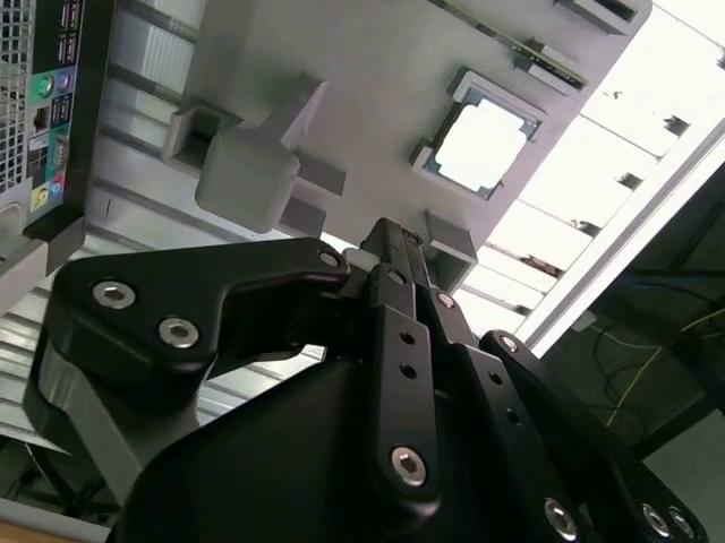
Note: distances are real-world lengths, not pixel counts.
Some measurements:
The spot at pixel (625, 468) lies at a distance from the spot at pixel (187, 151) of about 256 millimeters.
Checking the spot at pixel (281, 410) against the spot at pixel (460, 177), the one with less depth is the spot at pixel (281, 410).
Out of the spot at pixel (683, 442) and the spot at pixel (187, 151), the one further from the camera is the spot at pixel (683, 442).
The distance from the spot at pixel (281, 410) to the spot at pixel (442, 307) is 62 millimeters.
